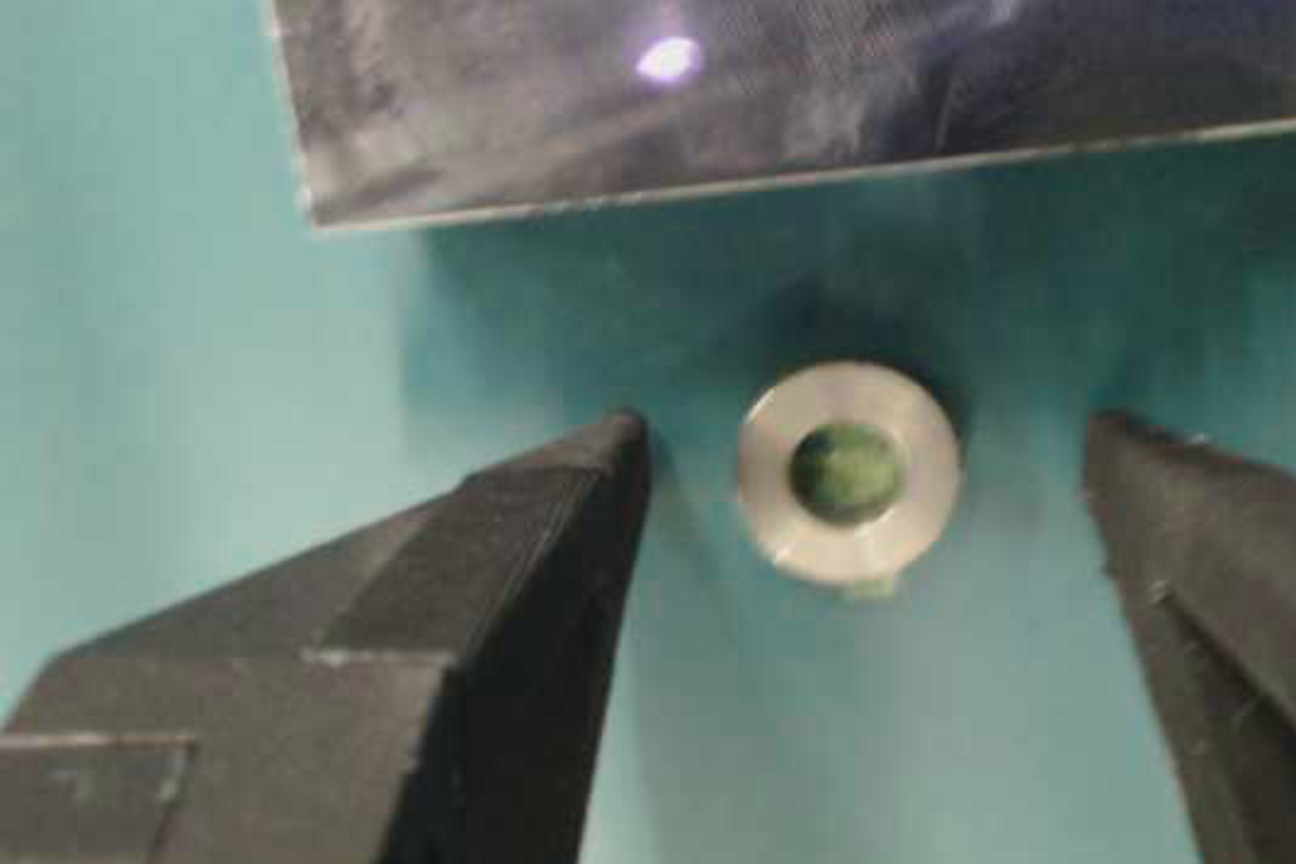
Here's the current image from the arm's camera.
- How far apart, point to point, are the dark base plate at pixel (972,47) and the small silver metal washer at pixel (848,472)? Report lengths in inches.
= 2.1
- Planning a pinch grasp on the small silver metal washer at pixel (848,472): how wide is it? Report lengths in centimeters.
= 2.4
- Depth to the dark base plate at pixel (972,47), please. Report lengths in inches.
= 5.4
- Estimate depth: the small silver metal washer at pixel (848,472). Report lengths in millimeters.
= 173
